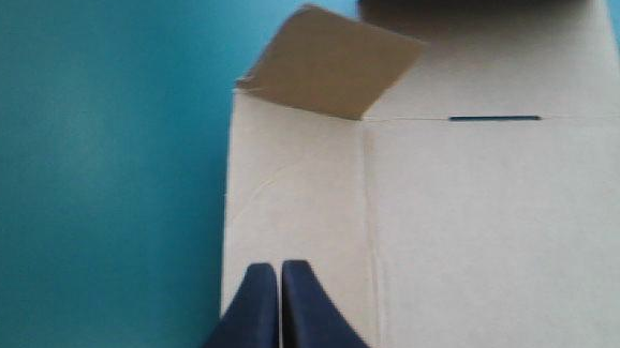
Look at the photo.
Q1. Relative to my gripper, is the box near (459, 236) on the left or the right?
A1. right

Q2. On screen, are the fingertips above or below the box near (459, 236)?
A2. below

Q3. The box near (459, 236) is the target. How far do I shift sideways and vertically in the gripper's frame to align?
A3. right by 11.9 centimeters, down by 9.2 centimeters

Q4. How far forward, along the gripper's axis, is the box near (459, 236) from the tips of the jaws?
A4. 19.8 centimeters

